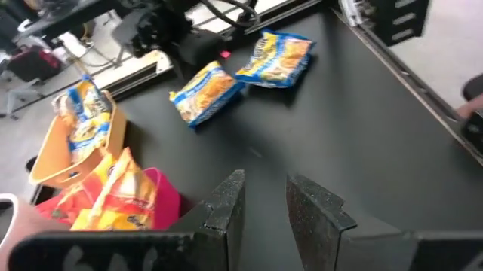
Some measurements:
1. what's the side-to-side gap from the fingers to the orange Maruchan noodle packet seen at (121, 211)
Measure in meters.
Estimate: 0.144 meters left.
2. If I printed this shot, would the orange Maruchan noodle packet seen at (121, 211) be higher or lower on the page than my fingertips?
The orange Maruchan noodle packet seen at (121, 211) is lower in the shot.
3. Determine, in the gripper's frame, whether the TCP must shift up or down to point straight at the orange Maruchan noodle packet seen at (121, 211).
It's down in the gripper's frame.
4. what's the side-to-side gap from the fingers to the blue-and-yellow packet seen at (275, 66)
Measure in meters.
Estimate: 0.046 meters right.
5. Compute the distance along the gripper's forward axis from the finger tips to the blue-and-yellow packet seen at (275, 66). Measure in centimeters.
Roughly 35.6 centimeters.
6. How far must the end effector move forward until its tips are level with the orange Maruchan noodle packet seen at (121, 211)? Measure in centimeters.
Around 12.6 centimeters forward.
